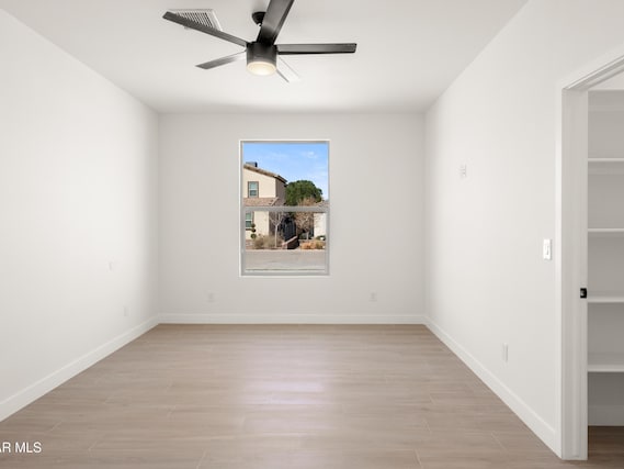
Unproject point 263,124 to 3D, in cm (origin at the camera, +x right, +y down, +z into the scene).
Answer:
(-64, -145, 569)

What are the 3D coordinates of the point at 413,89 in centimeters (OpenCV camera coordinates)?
(111, -158, 467)

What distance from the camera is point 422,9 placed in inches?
117

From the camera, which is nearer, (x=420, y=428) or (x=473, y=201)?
(x=420, y=428)

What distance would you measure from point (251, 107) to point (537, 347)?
4.10 meters

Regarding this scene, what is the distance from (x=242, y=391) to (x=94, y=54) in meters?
3.12

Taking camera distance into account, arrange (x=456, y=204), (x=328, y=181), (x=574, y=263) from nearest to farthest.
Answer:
(x=574, y=263) < (x=456, y=204) < (x=328, y=181)

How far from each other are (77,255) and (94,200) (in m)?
0.60

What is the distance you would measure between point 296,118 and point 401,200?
5.79ft

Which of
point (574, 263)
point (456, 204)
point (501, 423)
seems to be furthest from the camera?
point (456, 204)

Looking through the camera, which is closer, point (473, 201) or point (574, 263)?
point (574, 263)

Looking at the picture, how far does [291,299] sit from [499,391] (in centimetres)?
300

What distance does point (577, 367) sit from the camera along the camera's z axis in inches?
93.2

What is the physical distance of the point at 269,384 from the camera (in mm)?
3482

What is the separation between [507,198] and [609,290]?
890 mm

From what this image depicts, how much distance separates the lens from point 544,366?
2.60 m

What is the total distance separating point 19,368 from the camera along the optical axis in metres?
3.07

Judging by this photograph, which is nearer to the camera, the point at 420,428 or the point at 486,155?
the point at 420,428

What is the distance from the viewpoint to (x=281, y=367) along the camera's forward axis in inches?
154

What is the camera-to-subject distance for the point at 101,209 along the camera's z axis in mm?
4265

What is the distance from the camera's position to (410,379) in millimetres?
3624

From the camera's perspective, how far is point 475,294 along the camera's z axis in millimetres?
3823

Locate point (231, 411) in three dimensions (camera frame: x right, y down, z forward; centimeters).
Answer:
(-56, 123, 300)
